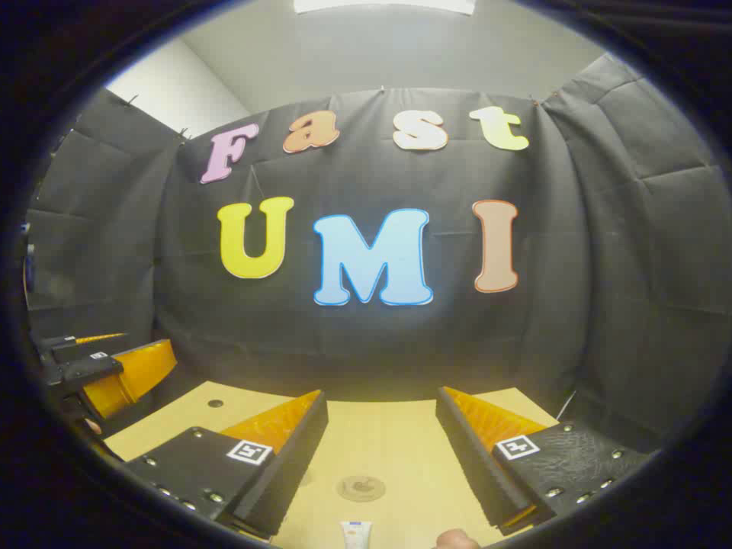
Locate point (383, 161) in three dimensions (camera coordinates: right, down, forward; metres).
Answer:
(0.050, -0.413, 0.708)

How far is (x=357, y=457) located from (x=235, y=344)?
0.62 m

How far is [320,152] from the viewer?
2.409 ft

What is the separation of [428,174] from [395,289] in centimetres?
42.0

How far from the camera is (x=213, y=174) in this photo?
2.410 feet

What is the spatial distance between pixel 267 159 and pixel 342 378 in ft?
2.96

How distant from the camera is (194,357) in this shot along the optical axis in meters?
0.69

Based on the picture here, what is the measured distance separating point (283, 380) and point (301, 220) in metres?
0.62

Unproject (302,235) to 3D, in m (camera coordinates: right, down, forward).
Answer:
(-0.200, -0.137, 0.741)

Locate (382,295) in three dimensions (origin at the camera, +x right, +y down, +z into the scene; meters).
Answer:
(0.047, 0.069, 0.704)

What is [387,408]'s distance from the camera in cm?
56.4

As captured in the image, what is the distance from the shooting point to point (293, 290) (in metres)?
0.74

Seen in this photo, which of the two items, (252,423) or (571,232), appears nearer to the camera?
(252,423)

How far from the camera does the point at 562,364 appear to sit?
63.0cm

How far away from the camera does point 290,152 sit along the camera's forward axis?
75.4 cm

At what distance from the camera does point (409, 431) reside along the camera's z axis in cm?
44.5

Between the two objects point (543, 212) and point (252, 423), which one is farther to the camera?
point (543, 212)

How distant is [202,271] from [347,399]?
2.327ft

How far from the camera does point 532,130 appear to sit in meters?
0.62

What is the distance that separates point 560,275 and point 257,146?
120.8 centimetres
